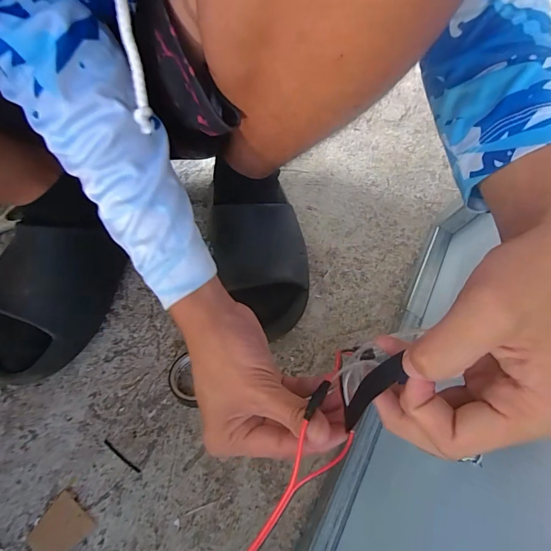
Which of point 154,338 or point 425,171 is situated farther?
point 425,171

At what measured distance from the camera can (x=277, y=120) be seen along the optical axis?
233 mm

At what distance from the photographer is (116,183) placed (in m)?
0.236

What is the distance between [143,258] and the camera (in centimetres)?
24.0

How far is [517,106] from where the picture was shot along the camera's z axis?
20.6 cm

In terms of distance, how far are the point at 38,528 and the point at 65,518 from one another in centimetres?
2.1

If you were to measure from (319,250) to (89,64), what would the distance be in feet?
1.009

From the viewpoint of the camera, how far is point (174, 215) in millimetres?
249

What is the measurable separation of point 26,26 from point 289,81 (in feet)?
0.516

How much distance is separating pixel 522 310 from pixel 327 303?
0.284 meters

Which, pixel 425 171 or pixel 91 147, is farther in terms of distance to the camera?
pixel 425 171

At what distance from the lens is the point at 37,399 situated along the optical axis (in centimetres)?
35.3

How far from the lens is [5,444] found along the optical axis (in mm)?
329

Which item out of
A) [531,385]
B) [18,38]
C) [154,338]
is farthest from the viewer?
[154,338]

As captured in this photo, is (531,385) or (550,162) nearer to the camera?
(531,385)

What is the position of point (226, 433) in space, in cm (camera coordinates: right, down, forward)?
(-3.1, 9.9, 22.8)

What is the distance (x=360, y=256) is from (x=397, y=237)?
0.061 m

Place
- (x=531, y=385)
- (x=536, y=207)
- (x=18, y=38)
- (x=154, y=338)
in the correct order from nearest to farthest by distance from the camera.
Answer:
1. (x=531, y=385)
2. (x=536, y=207)
3. (x=18, y=38)
4. (x=154, y=338)

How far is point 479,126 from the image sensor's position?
8.80 inches

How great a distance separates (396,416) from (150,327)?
0.291 m

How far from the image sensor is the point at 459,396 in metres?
0.187

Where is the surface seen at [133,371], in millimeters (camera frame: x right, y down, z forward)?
(-143, 97, 371)

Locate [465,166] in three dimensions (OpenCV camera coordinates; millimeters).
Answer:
(121, -69, 233)
